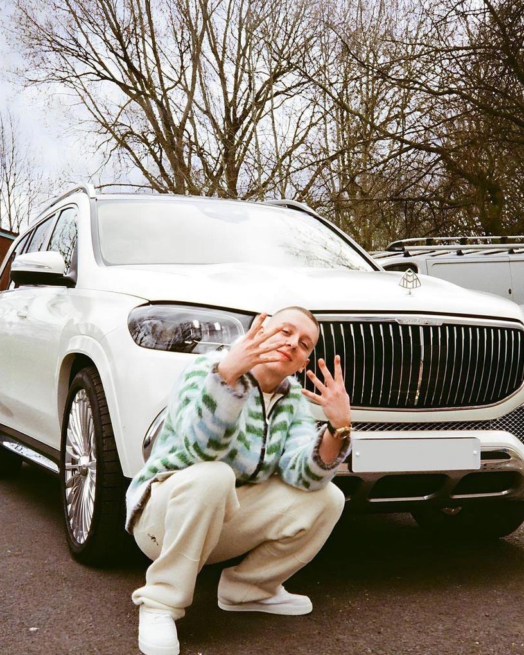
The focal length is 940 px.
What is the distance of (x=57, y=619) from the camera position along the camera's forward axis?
346 centimetres

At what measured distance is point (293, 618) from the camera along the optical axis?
354 centimetres

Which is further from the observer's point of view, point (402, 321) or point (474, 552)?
point (474, 552)

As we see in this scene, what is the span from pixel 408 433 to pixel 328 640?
34.9 inches

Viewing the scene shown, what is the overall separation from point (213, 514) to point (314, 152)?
66.3ft

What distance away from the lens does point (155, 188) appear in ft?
86.4

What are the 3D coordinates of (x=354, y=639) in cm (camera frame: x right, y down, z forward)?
(33, 111, 330)

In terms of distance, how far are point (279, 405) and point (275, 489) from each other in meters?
0.30

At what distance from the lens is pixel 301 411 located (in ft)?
11.2

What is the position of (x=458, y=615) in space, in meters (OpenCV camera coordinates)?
(0.76, 1.11, 3.61)

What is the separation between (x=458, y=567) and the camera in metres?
4.33

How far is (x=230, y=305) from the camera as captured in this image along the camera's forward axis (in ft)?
12.0

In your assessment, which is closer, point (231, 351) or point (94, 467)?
point (231, 351)

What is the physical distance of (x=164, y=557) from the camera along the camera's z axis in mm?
3176

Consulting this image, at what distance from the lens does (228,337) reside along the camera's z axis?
359 cm

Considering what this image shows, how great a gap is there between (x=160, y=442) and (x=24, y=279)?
6.34ft

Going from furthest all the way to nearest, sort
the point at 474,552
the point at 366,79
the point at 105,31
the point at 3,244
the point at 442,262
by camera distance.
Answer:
the point at 3,244 → the point at 105,31 → the point at 366,79 → the point at 442,262 → the point at 474,552

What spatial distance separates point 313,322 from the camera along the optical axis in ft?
10.7

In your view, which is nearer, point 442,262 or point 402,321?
point 402,321

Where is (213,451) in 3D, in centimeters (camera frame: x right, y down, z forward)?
(-16, 41, 310)

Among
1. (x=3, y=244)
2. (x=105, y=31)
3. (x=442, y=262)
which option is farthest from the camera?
(x=3, y=244)

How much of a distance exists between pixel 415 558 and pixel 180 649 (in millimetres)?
1670

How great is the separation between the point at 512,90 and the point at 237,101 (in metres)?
13.2
